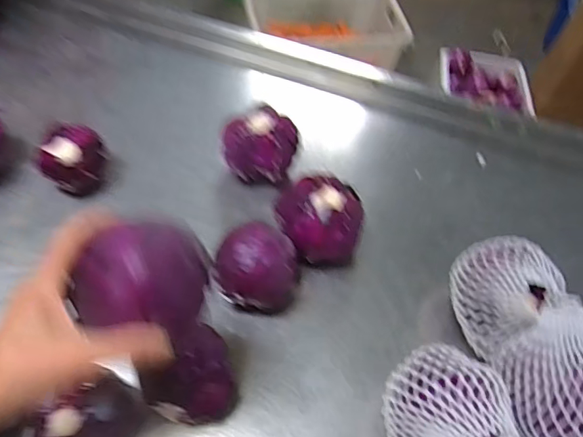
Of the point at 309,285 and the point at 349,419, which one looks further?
the point at 309,285

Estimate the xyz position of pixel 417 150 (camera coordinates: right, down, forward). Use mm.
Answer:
(203, -110, 764)

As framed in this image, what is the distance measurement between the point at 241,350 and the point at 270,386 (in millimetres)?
53

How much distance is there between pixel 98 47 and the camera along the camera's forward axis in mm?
819

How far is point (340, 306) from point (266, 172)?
0.208m

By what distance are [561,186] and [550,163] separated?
46mm

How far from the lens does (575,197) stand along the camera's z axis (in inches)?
30.08

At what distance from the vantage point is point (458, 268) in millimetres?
563

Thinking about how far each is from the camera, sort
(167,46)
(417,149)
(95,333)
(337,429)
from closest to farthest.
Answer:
(95,333) → (337,429) → (417,149) → (167,46)

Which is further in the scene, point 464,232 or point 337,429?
point 464,232

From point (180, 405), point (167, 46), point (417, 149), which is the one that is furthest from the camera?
point (167, 46)

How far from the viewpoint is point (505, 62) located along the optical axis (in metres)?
2.080

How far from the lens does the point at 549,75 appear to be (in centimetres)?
192.1

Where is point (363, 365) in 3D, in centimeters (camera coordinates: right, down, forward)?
(8.4, 17.2, 55.6)

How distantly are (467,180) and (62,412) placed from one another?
0.633 m

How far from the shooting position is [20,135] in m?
0.697

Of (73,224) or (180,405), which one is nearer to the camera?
(73,224)

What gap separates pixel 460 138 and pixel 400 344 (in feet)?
1.265

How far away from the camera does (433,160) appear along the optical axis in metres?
0.757

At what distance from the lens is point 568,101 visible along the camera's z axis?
72.50 inches

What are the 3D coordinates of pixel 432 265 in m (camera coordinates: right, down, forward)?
(0.193, 0.064, 0.646)

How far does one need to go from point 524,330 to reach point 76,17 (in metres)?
0.859

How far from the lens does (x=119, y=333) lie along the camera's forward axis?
1.069 feet
